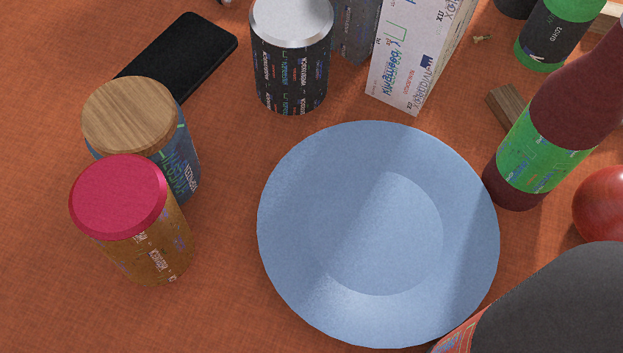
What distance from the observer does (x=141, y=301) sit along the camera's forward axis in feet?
1.454

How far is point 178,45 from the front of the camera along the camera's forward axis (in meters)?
0.558

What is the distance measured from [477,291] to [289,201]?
7.07 inches

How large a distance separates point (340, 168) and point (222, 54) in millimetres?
181

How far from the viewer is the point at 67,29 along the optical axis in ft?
1.887

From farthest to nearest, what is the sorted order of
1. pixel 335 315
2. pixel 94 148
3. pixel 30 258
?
1. pixel 30 258
2. pixel 335 315
3. pixel 94 148

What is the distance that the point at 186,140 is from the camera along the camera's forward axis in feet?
1.399

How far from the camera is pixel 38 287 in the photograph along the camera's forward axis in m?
0.446

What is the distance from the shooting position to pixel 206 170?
50.1cm

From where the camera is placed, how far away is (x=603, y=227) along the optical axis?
1.416 ft

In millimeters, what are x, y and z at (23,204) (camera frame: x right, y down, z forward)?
(-264, 26, 480)

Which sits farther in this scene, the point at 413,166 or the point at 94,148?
the point at 413,166

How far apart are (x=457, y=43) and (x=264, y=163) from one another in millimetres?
252

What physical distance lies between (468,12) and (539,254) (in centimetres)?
23.9

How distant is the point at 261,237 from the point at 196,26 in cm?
25.9

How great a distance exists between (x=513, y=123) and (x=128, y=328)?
1.312 feet

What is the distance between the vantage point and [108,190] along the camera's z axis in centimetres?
35.5

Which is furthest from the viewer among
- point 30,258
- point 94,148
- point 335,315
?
point 30,258

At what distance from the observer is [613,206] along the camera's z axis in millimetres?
425

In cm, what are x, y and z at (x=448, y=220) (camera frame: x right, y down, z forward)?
(12.5, 4.1, 47.8)

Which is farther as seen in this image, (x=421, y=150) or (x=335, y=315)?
(x=421, y=150)

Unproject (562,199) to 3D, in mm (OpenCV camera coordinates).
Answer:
(239, 22, 498)

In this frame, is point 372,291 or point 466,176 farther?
point 466,176
